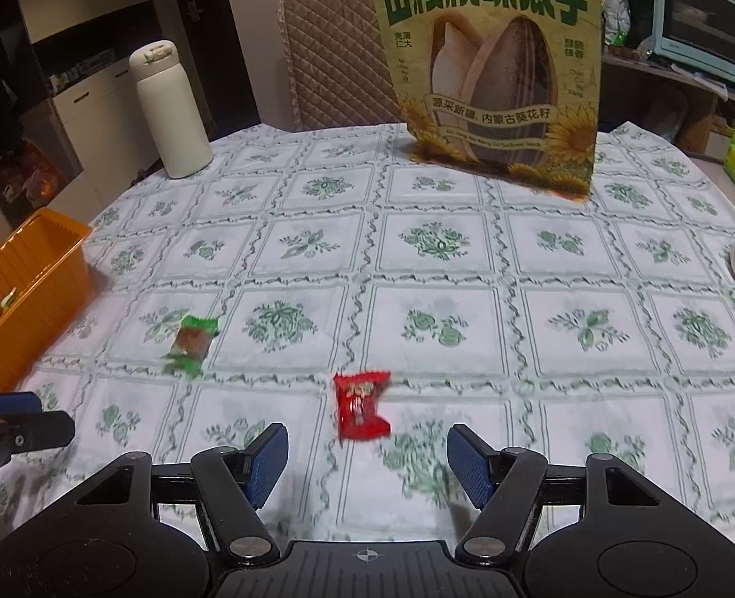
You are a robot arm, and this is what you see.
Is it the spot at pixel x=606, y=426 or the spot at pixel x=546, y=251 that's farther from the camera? The spot at pixel x=546, y=251.
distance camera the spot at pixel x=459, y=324 0.241 metres.
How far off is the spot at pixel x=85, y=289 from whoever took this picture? 0.309 metres.
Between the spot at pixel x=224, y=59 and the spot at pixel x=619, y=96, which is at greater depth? The spot at pixel x=224, y=59.
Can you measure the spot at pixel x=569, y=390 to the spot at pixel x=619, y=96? 1.236 metres.
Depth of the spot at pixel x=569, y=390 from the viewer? 0.198 metres.
